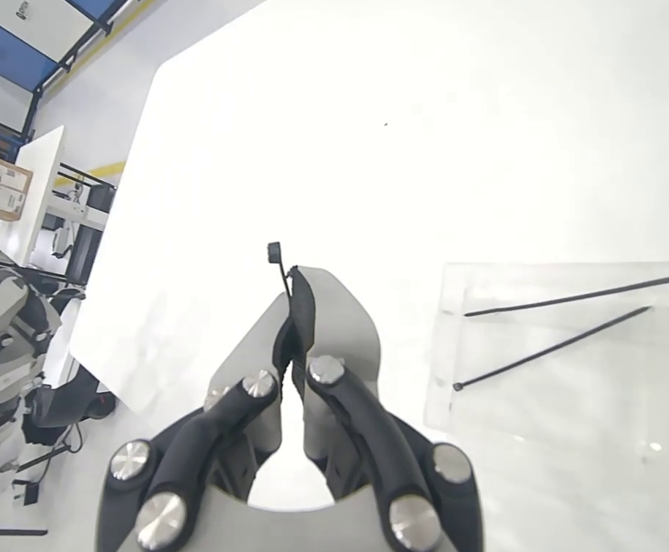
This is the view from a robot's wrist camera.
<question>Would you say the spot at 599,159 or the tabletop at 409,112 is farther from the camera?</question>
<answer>the tabletop at 409,112</answer>
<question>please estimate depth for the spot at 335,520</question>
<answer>approximately 2.3 inches</answer>
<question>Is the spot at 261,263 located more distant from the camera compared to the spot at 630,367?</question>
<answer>yep</answer>
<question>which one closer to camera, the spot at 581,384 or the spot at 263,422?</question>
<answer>the spot at 263,422</answer>
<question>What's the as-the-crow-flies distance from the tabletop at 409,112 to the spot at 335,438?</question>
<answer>approximately 11.0 inches</answer>
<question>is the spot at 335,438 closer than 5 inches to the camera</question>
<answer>yep</answer>
